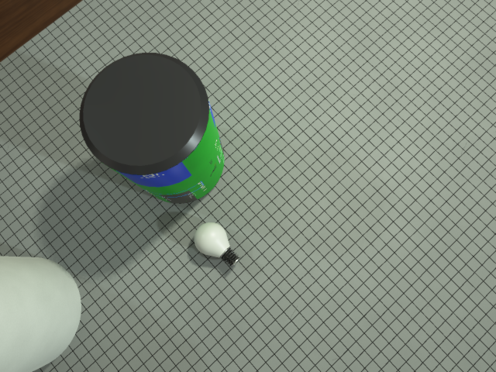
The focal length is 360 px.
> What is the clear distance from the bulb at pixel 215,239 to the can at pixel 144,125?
~22 mm
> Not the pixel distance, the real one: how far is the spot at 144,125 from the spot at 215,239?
~108 mm
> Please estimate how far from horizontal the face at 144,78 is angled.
~0°
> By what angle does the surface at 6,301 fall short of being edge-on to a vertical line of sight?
~0°
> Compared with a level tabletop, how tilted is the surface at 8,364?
~90°
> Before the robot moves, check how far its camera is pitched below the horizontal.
~78°
